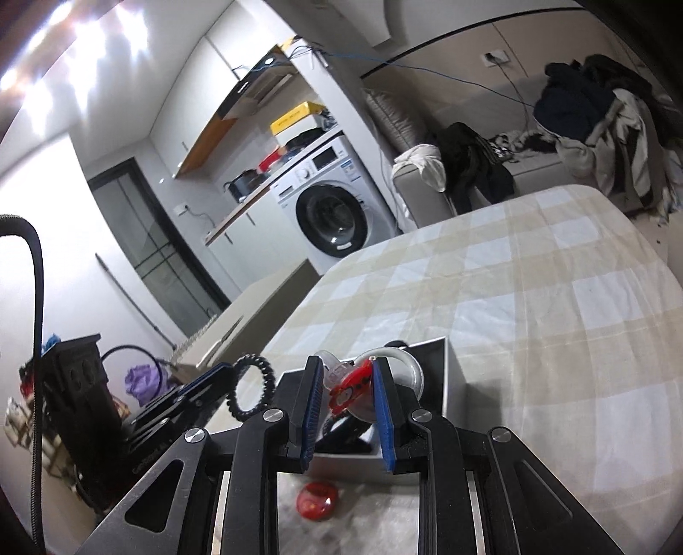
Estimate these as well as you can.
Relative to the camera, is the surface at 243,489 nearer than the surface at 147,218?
Yep
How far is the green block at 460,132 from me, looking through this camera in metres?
Green block not found
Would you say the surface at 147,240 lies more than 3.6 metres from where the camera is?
Nope
